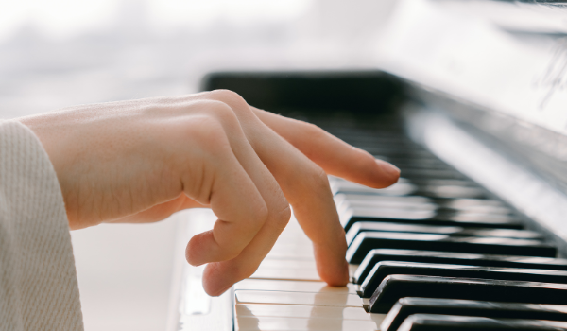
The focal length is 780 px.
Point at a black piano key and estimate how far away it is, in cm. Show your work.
Position in the image: (445, 245)
Edges: (352, 243), (555, 247)
Apparent size = sqrt((555 - 352)^2 + (247 - 243)^2) = 203 px
Real size: about 8.6 cm
Depth = focal length * real size / apparent size = 780 * 8.6 / 203 = 33.0 cm
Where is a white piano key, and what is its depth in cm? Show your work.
Position in the image: (306, 311)
Edges: (236, 307), (384, 315)
Apparent size = sqrt((384 - 236)^2 + (315 - 307)^2) = 148 px
Real size: about 5.4 cm
Depth = focal length * real size / apparent size = 780 * 5.4 / 148 = 28.5 cm
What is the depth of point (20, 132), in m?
0.268
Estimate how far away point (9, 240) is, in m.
0.255
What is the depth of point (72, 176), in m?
0.270
